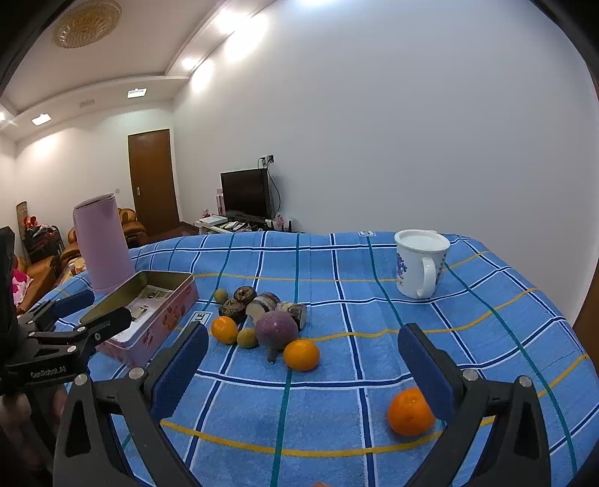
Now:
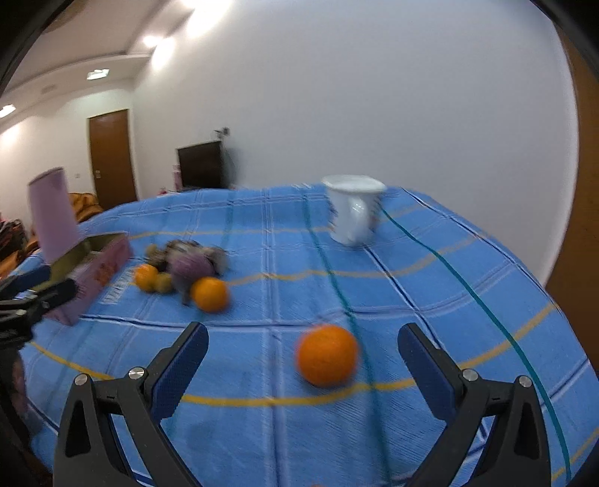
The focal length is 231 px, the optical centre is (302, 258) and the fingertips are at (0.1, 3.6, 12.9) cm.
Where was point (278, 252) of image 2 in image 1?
[350, 305]
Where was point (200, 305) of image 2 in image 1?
[291, 364]
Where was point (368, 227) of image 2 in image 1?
[434, 283]
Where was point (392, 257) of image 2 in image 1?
[455, 312]
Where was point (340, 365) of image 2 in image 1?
[424, 418]
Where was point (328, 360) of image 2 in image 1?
[415, 415]
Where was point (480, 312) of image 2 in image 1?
[525, 365]
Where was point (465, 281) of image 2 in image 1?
[516, 337]
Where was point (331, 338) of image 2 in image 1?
[417, 398]
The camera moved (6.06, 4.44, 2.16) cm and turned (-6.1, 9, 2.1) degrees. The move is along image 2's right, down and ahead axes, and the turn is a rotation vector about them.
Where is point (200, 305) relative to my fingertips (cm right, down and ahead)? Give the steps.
Match in image 1: (291, 364)
Lens distortion: too large to triangulate
Depth ~ 22.0 cm
Right of the camera ~ -10.6 cm
Down from the camera ~ 4.9 cm
From the fingertips = (right, down, depth) - fingertips = (-10.6, 4.9, 22.0) - (0.1, 3.6, 12.9) = (-10.7, 1.3, 9.1) cm
Would the fingertips close on that exact spot? no
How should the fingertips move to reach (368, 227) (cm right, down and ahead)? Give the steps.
Match in image 1: (434, 283)
Lens distortion: too large to triangulate
Depth ~ 34.2 cm
Right of the camera ~ 10.1 cm
Down from the camera ~ -4.8 cm
From the fingertips = (right, down, depth) - fingertips = (10.1, -4.8, 34.2) - (0.1, 3.6, 12.9) = (10.0, -8.4, 21.3) cm
Would the fingertips close on that exact spot? no
